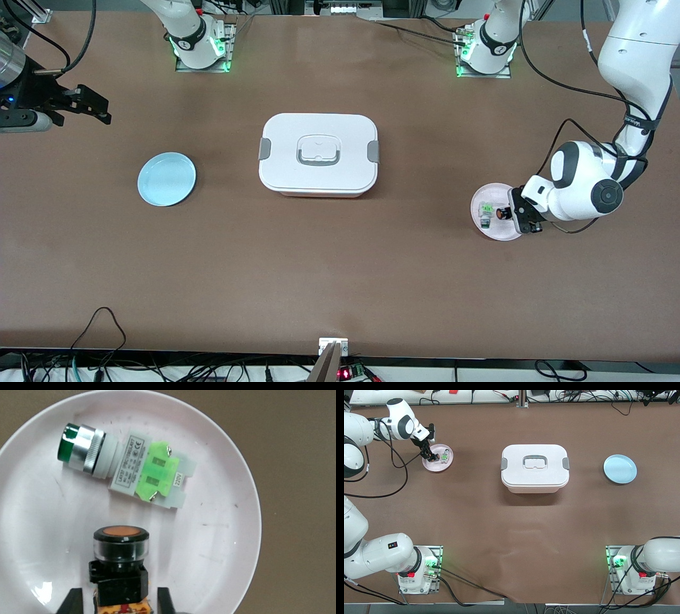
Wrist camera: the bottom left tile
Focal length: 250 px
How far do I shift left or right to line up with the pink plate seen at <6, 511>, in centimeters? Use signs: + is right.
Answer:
-7.1
